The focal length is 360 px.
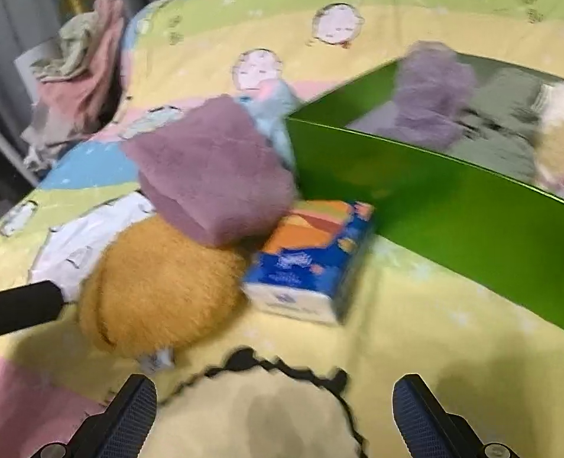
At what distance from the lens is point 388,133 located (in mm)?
205

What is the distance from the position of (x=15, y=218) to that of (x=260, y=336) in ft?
1.31

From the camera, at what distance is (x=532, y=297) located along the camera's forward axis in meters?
0.15

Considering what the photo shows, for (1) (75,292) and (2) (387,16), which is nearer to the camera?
(1) (75,292)

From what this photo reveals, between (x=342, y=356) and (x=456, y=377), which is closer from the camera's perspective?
(x=456, y=377)

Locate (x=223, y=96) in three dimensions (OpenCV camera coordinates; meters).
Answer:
(-0.043, -0.099, 0.257)

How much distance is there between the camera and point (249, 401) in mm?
154

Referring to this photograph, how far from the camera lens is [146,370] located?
17.9 centimetres

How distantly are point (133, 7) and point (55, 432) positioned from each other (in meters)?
1.06

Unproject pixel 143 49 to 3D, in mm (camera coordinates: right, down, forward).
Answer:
(-238, -325, 560)

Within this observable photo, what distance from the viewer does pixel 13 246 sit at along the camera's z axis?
335 millimetres

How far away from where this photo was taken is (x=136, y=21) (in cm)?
56.0

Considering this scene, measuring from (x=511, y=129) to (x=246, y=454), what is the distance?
0.19 m

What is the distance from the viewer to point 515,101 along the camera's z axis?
0.14 m

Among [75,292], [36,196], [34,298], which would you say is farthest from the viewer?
[36,196]

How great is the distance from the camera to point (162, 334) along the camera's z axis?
0.17 metres

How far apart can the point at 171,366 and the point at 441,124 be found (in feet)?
0.62
